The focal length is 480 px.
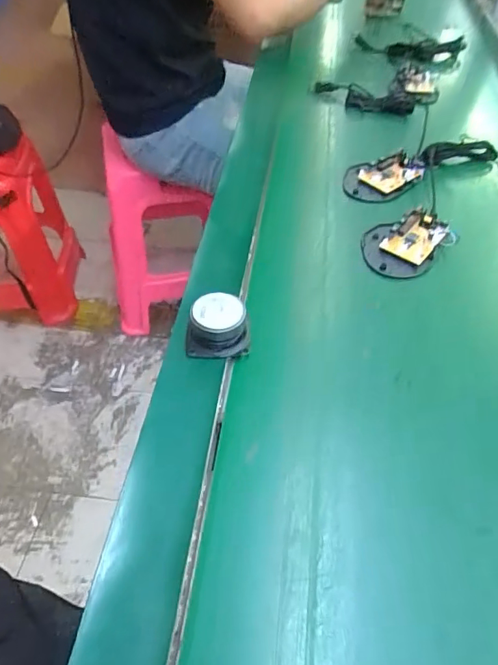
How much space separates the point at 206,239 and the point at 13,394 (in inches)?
38.42

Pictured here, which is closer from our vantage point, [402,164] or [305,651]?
[305,651]

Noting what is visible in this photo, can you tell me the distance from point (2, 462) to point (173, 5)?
1001mm

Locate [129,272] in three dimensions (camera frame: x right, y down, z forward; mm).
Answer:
(-314, -157, 1279)

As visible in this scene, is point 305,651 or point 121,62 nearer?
point 305,651

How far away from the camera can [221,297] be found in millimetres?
391

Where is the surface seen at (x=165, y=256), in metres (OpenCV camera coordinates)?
(-0.275, -0.249, 1.607)

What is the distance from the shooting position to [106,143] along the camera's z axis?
107.5 cm

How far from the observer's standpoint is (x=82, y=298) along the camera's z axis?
144.1cm

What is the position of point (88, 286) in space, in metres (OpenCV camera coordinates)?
(-0.475, -0.135, 1.442)

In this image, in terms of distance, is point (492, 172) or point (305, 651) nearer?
point (305, 651)

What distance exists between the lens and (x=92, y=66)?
91.2 centimetres

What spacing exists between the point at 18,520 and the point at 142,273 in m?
0.642

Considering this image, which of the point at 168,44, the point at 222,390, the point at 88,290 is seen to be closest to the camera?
the point at 222,390

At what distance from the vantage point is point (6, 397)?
123.3 centimetres

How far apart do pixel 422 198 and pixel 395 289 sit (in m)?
0.146

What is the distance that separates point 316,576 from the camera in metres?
0.279

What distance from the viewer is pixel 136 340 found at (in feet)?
4.464

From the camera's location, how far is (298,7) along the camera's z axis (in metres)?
0.797

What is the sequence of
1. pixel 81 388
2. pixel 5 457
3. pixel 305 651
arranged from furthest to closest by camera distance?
pixel 81 388
pixel 5 457
pixel 305 651

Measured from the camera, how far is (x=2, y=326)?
1.380m

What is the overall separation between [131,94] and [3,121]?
0.392 m

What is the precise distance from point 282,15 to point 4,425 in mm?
1056
